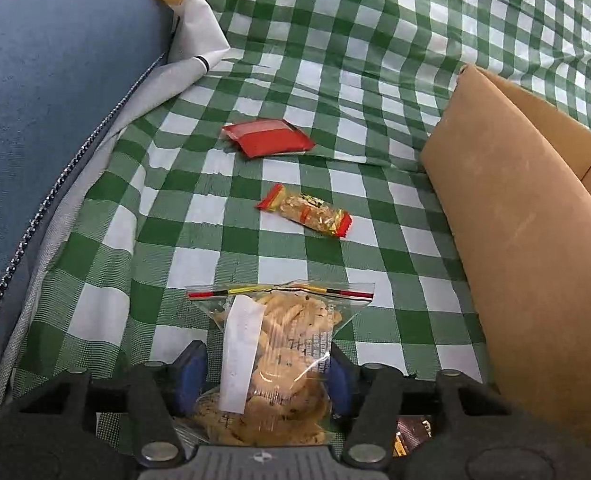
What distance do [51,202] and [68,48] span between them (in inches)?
4.37

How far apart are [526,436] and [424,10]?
22.85 inches

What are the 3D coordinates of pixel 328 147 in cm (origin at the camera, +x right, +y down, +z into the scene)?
(3.5, -9.6, 35.8)

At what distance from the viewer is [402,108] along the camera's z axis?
0.469 meters

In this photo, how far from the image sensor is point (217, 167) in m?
0.295

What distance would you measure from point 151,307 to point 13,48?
0.590ft

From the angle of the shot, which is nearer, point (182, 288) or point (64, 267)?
point (64, 267)

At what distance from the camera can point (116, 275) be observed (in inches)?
7.08

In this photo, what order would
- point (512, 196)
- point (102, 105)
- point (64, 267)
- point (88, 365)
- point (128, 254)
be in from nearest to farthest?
point (88, 365), point (64, 267), point (128, 254), point (512, 196), point (102, 105)

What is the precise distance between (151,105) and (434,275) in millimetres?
300

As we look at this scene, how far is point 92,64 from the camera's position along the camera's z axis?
0.215 meters

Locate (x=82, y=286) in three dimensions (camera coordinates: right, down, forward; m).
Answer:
(-0.115, 0.024, 0.165)

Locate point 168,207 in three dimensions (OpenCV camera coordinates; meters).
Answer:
(-0.095, -0.026, 0.253)

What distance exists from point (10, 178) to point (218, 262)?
143 mm

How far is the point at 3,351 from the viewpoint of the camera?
132mm

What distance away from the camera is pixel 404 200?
0.329 metres

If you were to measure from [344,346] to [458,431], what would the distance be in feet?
0.485

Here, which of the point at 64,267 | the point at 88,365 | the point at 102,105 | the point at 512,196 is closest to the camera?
the point at 88,365

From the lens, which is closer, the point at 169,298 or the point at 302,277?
the point at 169,298

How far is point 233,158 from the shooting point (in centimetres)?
30.8

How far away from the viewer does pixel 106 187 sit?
0.689ft

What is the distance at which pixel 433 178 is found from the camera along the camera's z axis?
35.3cm

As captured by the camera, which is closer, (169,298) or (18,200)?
(18,200)
